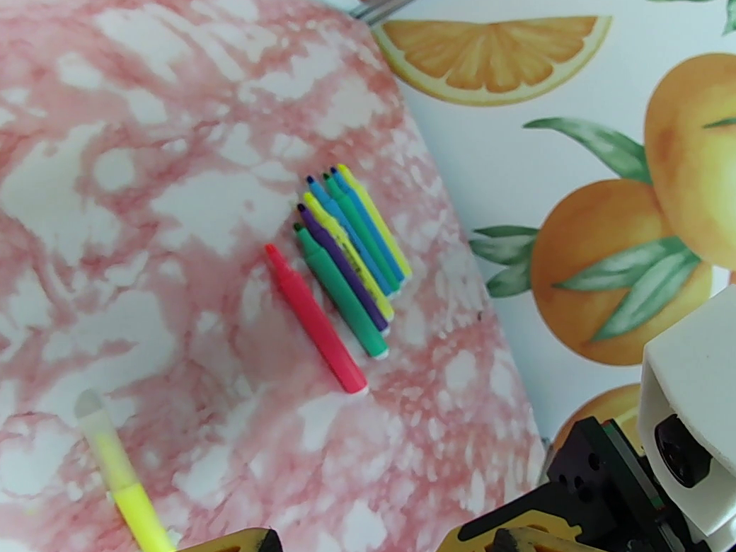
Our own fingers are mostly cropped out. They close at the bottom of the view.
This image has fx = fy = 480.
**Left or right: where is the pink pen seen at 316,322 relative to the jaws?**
I'm going with left.

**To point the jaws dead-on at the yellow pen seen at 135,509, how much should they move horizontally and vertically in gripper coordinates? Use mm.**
Shift 100 millimeters left and 71 millimeters down.

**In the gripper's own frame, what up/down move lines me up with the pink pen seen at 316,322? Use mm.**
Go 66 millimeters down.

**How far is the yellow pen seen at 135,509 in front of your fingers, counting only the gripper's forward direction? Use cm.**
Still 6 centimeters.

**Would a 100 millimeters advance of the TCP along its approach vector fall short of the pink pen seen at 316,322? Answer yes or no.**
Yes

